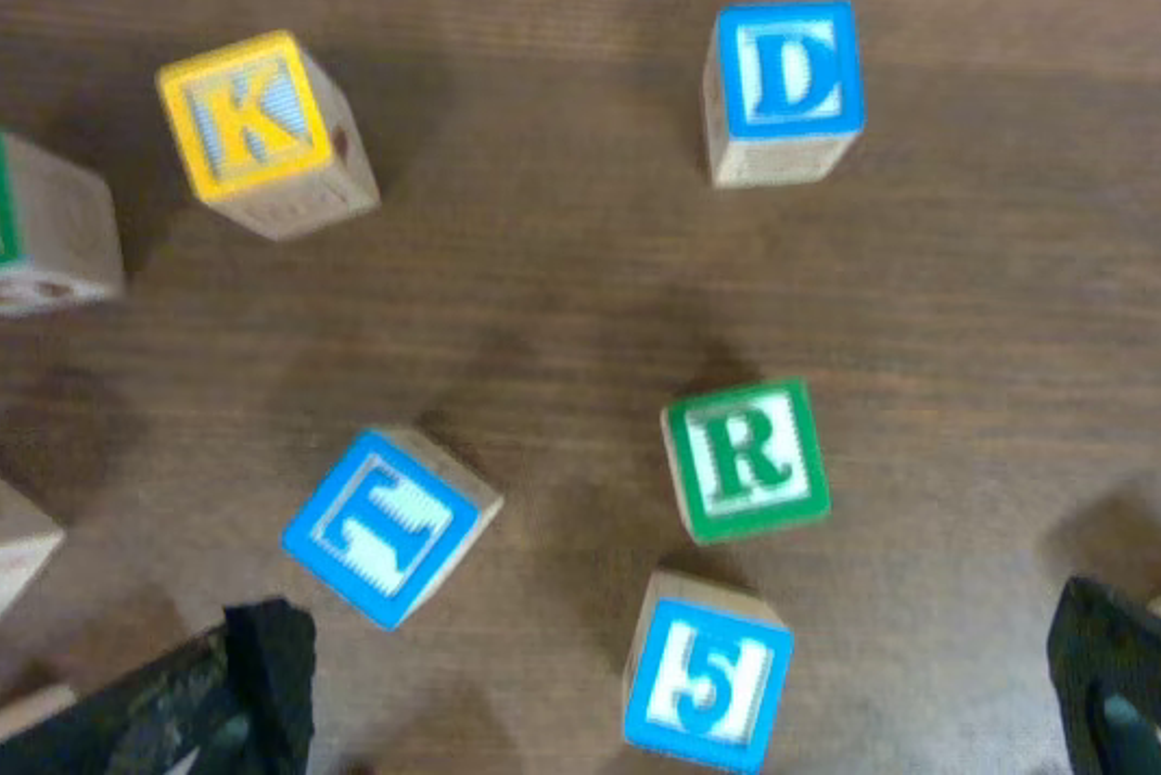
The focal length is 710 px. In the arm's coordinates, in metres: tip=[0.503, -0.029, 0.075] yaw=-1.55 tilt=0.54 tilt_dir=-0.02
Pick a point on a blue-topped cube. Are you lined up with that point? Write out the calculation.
Blue-topped cube: pixel (391, 522)
Where the gripper would land: (649, 546)
Offset right in the image: about -0.053 m
Offset up in the image: about 0.010 m
Image right, in the arm's axes = (cos(yaw), sin(yaw)) = (cos(-1.55), sin(-1.55)) = (0.021, -1.000)
Image up, in the arm's axes = (-sin(yaw), cos(yaw)) = (1.000, 0.021)
Move = offset right * image right + offset up * image up = -0.053 * (0.021, -1.000) + 0.010 * (1.000, 0.021) = (0.009, 0.053) m
Goal = tip + move = (0.503, -0.029) + (0.009, 0.053) = (0.512, 0.024) m
Distance to move = sqrt(0.009^2 + 0.053^2) = 0.054 m
Lined up (within 0.02 m)? 0.054 >= 0.02, so no
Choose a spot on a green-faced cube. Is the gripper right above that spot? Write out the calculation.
Green-faced cube: pixel (738, 430)
Where the gripper would land: (649, 546)
Offset right in the image: about 0.019 m
Offset up in the image: about 0.029 m
Image right, in the arm's axes = (cos(yaw), sin(yaw)) = (cos(-1.55), sin(-1.55)) = (0.021, -1.000)
Image up, in the arm's axes = (-sin(yaw), cos(yaw)) = (1.000, 0.021)
Move = offset right * image right + offset up * image up = 0.019 * (0.021, -1.000) + 0.029 * (1.000, 0.021) = (0.029, -0.018) m
Goal = tip + move = (0.503, -0.029) + (0.029, -0.018) = (0.532, -0.047) m
Distance to move = sqrt(0.029^2 + (-0.018)^2) = 0.034 m
Lined up (within 0.02 m)? 0.034 >= 0.02, so no
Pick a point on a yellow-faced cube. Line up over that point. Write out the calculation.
Yellow-faced cube: pixel (272, 148)
Where the gripper would land: (649, 546)
Offset right in the image: about -0.081 m
Offset up in the image: about 0.089 m
Image right, in the arm's axes = (cos(yaw), sin(yaw)) = (cos(-1.55), sin(-1.55)) = (0.021, -1.000)
Image up, in the arm's axes = (-sin(yaw), cos(yaw)) = (1.000, 0.021)
Move = offset right * image right + offset up * image up = -0.081 * (0.021, -1.000) + 0.089 * (1.000, 0.021) = (0.087, 0.083) m
Goal = tip + move = (0.503, -0.029) + (0.087, 0.083) = (0.590, 0.054) m
Distance to move = sqrt(0.087^2 + 0.083^2) = 0.120 m
Lined up before the move (within 0.02 m)? 0.120 >= 0.02, so no
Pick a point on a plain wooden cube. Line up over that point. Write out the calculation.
Plain wooden cube: pixel (11, 532)
Where the gripper would land: (649, 546)
Offset right in the image: about -0.146 m
Offset up in the image: about 0.005 m
Image right, in the arm's axes = (cos(yaw), sin(yaw)) = (cos(-1.55), sin(-1.55)) = (0.021, -1.000)
Image up, in the arm's axes = (-sin(yaw), cos(yaw)) = (1.000, 0.021)
Move = offset right * image right + offset up * image up = -0.146 * (0.021, -1.000) + 0.005 * (1.000, 0.021) = (0.002, 0.146) m
Goal = tip + move = (0.503, -0.029) + (0.002, 0.146) = (0.505, 0.117) m
Distance to move = sqrt(0.002^2 + 0.146^2) = 0.146 m
Lined up before the move (within 0.02 m)? 0.146 >= 0.02, so no
